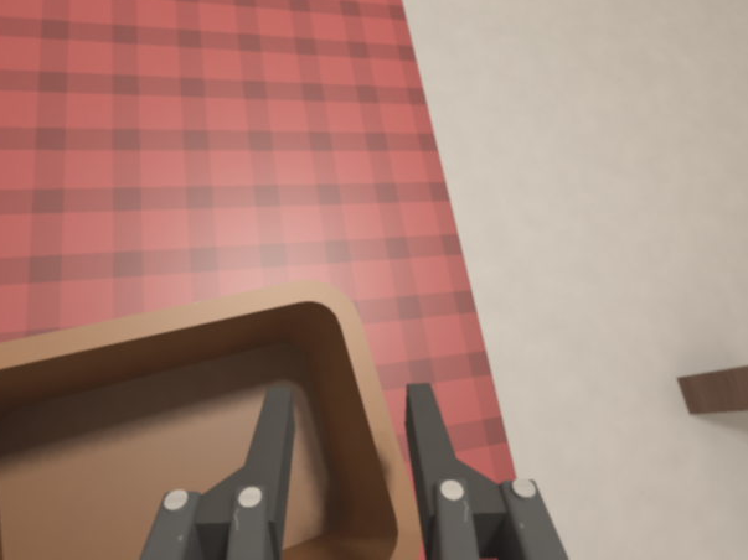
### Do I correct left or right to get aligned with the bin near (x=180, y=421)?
Left.

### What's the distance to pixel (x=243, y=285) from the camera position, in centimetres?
25.7 centimeters.

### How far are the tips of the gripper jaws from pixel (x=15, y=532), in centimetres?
16.1 centimeters.

